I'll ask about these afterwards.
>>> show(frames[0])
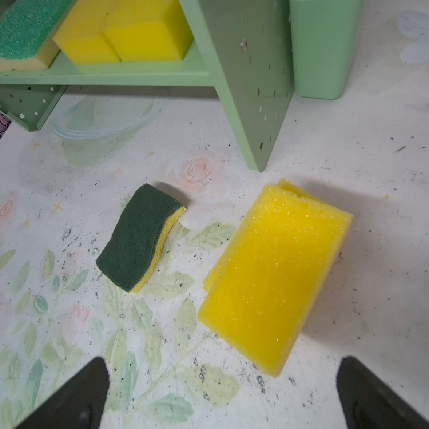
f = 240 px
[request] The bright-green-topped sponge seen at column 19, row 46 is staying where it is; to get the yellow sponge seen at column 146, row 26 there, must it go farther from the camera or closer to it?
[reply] Farther
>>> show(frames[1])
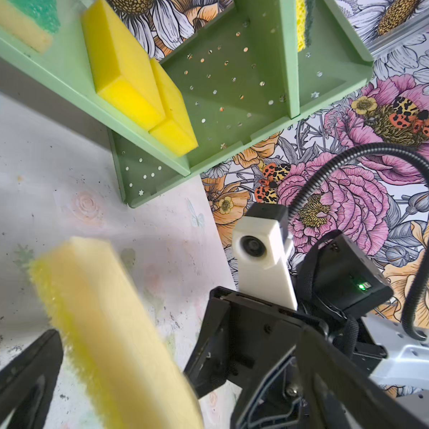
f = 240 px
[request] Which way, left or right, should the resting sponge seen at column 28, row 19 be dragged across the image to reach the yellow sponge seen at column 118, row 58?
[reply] Right
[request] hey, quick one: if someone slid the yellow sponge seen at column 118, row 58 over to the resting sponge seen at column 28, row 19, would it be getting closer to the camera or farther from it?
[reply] Closer
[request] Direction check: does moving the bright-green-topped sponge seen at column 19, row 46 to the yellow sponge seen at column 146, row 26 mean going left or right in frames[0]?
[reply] Right
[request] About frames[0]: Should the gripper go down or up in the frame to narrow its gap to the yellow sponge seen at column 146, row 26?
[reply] Up
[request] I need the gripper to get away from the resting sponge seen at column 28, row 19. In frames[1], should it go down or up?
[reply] Down
